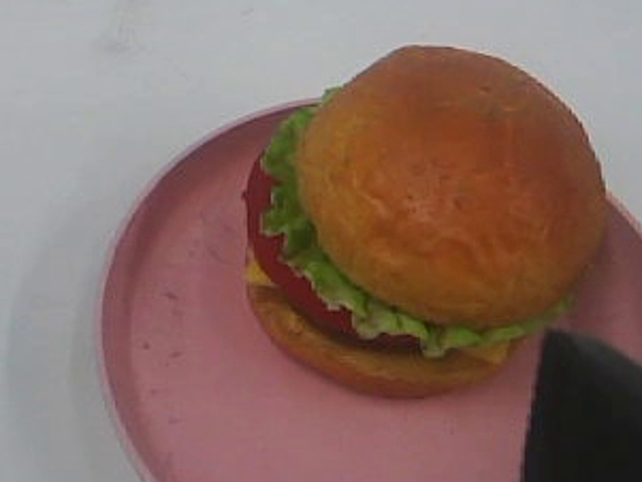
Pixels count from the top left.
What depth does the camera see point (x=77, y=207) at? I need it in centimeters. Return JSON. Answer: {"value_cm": 43}
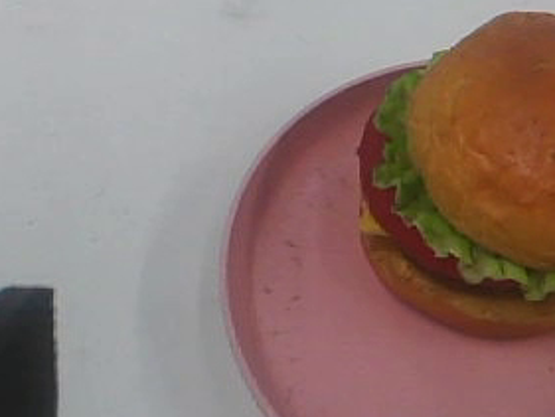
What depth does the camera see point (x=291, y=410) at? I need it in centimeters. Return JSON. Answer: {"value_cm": 37}
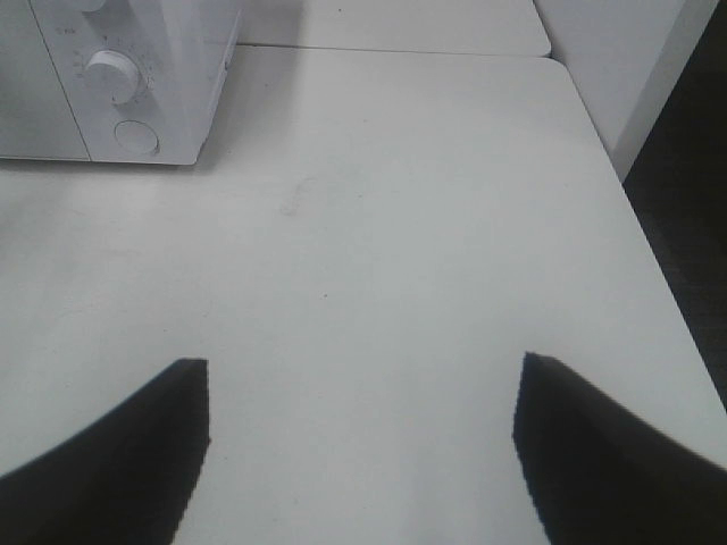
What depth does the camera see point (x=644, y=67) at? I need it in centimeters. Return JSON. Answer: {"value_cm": 54}
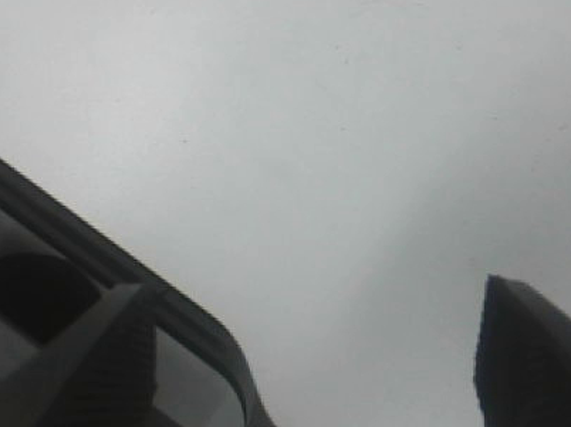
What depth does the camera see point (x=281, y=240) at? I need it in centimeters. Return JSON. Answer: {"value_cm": 34}
